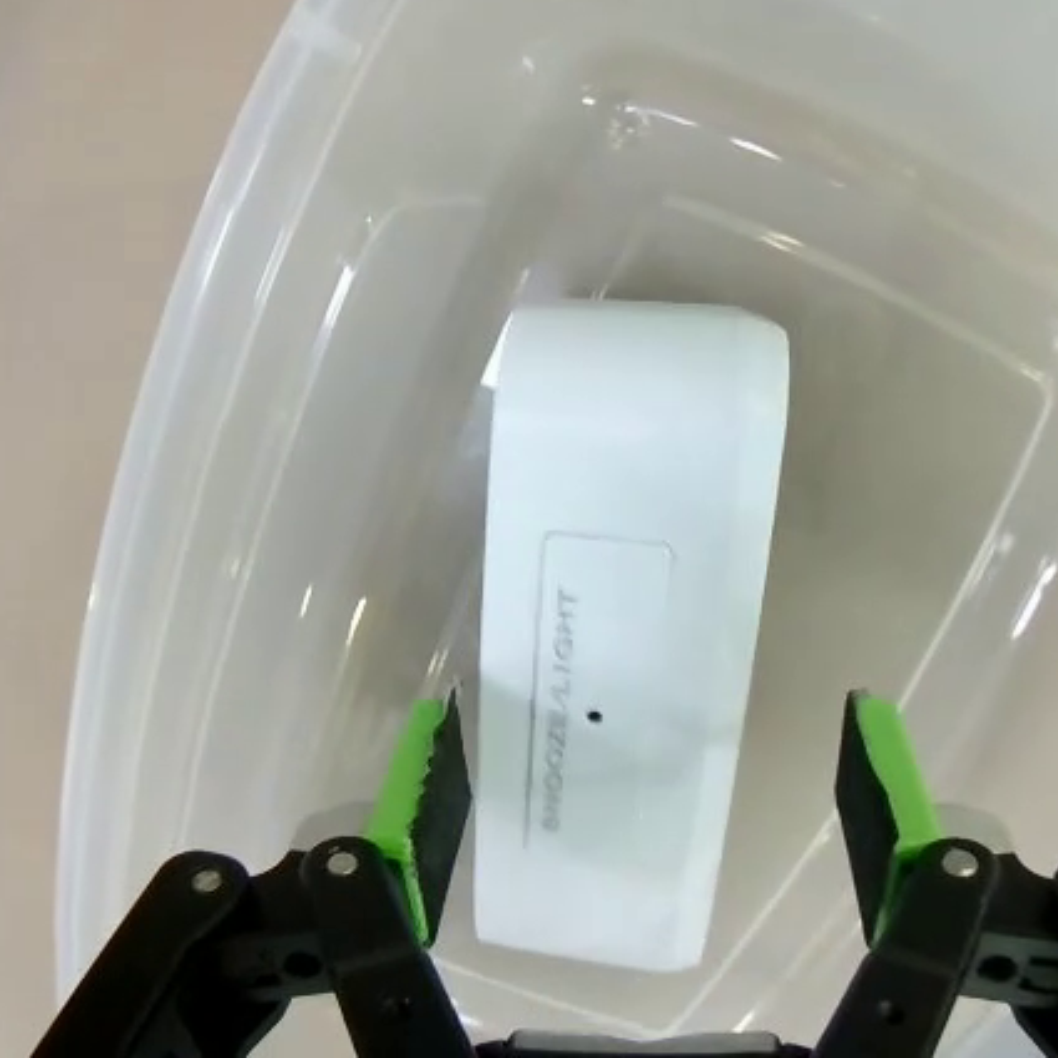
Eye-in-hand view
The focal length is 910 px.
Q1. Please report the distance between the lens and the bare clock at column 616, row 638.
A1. From where the picture was taken, the bare clock at column 616, row 638 is about 15.1 cm away.

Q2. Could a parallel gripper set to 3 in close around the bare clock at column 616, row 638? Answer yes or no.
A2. yes

